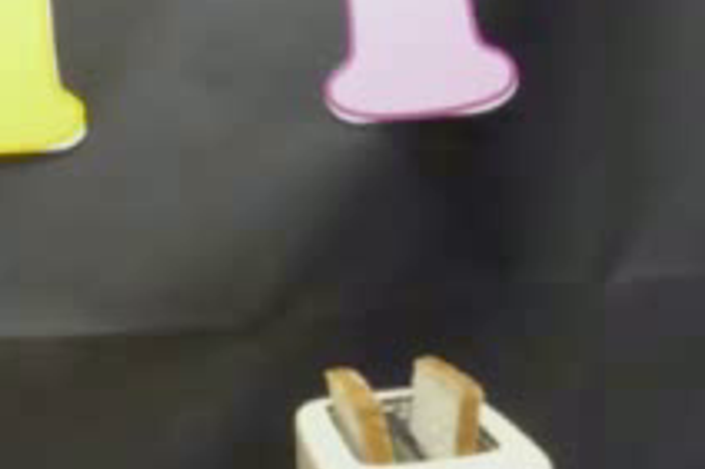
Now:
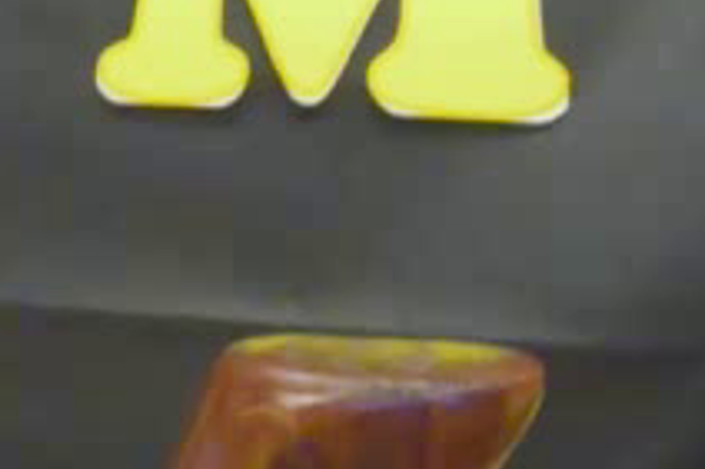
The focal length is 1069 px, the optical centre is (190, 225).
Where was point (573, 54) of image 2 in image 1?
[87, 88]
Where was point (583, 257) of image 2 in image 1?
[114, 259]
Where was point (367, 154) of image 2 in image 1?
out of view
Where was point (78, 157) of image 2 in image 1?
out of view
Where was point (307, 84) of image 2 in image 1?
out of view
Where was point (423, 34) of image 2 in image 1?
out of view
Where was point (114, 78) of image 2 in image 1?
out of view
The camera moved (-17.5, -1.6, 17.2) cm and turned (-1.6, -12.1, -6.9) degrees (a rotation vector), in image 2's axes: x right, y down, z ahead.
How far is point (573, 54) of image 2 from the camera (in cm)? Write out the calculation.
Same point in image 1: (87, 88)
Lens distortion: too large to triangulate
Depth by eye: about 79.8 cm
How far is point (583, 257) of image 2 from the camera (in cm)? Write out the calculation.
Same point in image 1: (114, 259)
Lens distortion: too large to triangulate
Depth by eye: about 78.9 cm
